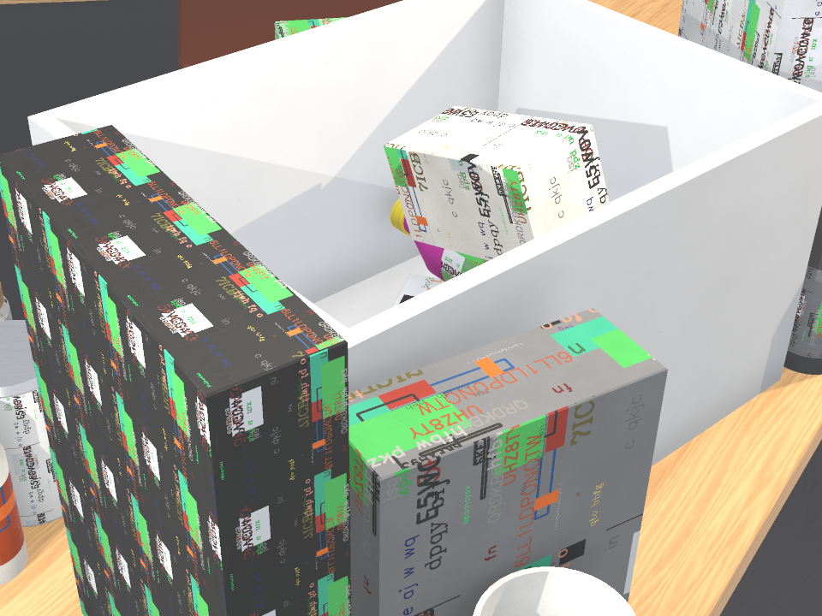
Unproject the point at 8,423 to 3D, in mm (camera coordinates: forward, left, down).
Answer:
(725, 231, 66)

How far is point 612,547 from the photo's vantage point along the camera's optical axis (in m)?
0.646

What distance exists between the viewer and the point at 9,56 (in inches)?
130.07

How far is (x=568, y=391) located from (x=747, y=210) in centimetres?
24.8

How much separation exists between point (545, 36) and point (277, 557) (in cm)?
57.3

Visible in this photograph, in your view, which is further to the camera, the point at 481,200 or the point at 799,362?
the point at 799,362

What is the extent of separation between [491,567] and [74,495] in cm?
21.4

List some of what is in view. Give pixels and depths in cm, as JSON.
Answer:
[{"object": "box", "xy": [494, 179], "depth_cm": 79.2}]

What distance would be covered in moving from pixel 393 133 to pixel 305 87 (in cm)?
10.2

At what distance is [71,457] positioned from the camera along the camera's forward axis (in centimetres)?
61.6

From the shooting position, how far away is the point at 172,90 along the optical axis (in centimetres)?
79.6

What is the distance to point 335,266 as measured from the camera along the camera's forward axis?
0.973 meters

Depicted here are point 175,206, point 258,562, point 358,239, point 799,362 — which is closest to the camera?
point 258,562

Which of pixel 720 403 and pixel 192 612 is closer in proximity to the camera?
pixel 192 612

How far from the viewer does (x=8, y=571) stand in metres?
0.738

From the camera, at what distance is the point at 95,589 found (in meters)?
0.669

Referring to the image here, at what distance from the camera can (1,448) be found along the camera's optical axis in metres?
0.710

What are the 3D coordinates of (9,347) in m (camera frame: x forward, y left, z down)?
(0.745, 0.237, 0.023)
